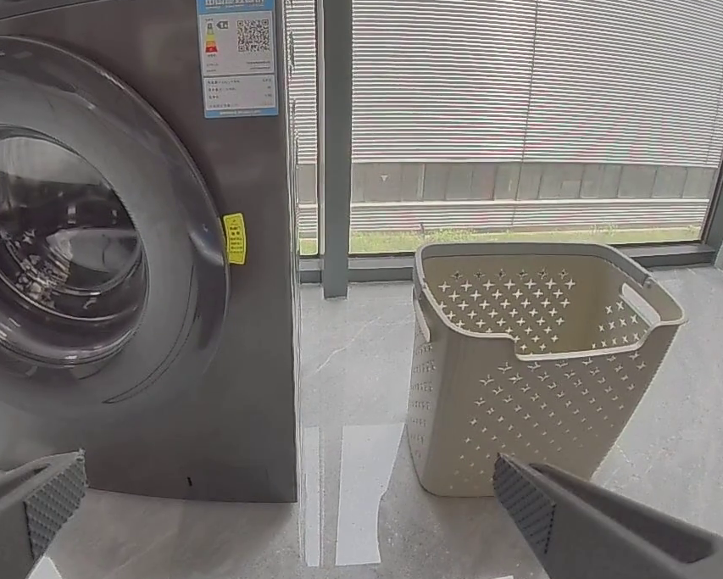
**Would point (499, 382) be farther from the viewpoint than point (215, 105)? True or false?**
True.

**Please tell me whether point (13, 401) or point (152, 173) is farther from the camera.**
Point (13, 401).

**So is point (134, 45) further from the camera than 20 inches, would you say? True or false?**
False.

**what depth is point (313, 187) at
Roughly is fine.**
Roughly 45 inches.

**Estimate depth: point (476, 147). Roughly is fine.**
Roughly 48 inches.

